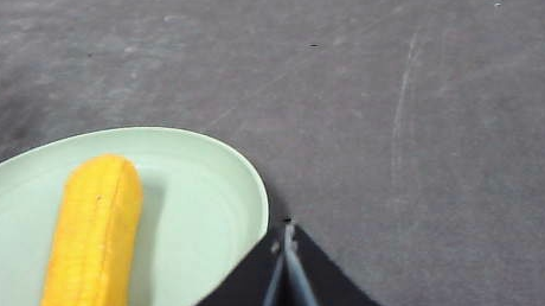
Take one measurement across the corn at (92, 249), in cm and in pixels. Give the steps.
True span ≈ 3.8 cm
Edges: (52, 244), (131, 255)
Apparent span = √((131 − 52)² + (255 − 244)²) = 80 px
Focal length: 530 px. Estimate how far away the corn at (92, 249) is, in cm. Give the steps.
Depth = focal length × true span ÷ apparent span = 530 × 3.8 ÷ 80 = 25.2 cm
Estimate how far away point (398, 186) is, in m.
0.33
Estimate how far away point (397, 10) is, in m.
0.57
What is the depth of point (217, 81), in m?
0.47
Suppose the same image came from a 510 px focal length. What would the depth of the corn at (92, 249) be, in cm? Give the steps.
Depth = focal length × true span ÷ apparent span = 510 × 3.8 ÷ 80 = 24.2 cm
